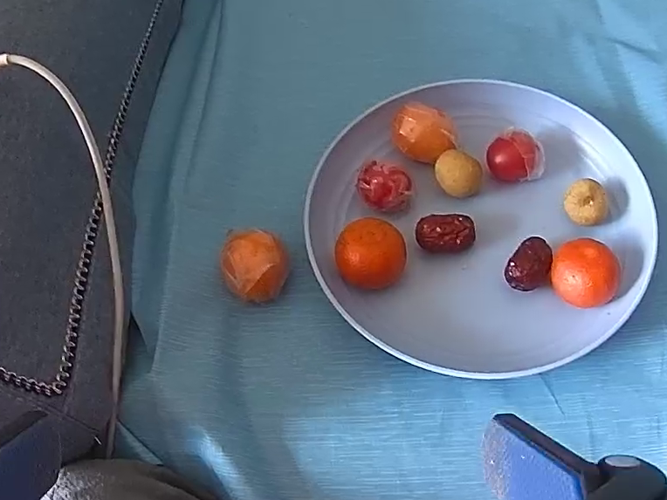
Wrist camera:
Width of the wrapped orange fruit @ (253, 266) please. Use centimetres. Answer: 3.7cm
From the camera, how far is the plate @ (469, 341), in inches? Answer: 12.7in
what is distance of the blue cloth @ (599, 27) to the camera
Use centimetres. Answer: 42.3cm
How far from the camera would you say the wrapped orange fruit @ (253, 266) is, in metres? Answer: 0.344m
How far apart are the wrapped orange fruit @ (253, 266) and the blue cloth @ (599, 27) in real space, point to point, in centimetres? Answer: 32.1cm
